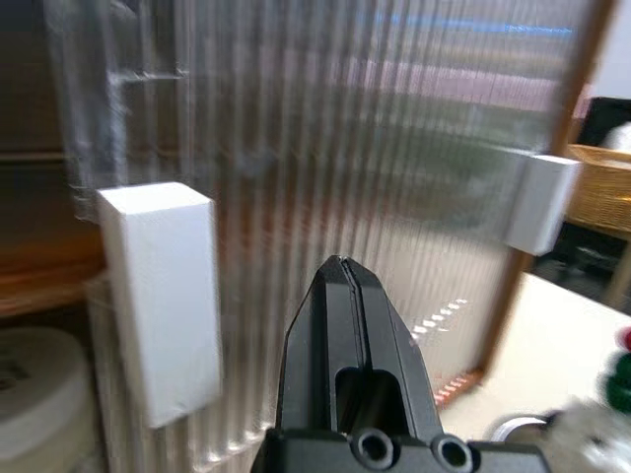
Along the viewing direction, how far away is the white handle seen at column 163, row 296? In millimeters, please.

About 80 millimetres from the camera.

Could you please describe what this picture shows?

A black gripper points toward a clear, ribbed panel with white rectangular blocks attached to it, with a pale surface and a woven basket off to the right.

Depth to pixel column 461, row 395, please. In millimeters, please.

The depth is 304 millimetres.

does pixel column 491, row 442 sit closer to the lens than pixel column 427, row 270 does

yep

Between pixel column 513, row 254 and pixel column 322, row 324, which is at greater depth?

I'd go with pixel column 513, row 254.

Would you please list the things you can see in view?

Black gripper, clear ribbed panel, white blocks, woven basket, round whitish container, pale surface.

